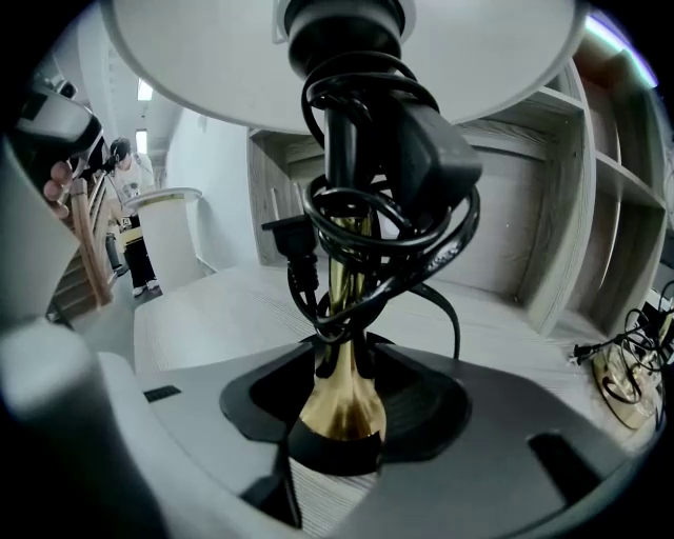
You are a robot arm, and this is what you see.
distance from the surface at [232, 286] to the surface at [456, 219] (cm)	48.1
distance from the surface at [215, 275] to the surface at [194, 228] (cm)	149.1
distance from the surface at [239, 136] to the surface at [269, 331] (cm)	84.2
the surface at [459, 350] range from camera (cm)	15.1
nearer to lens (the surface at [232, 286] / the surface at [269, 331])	surface at [269, 331]
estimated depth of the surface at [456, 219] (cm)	26.6
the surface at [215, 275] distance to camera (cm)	35.7
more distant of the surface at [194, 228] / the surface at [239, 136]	surface at [194, 228]
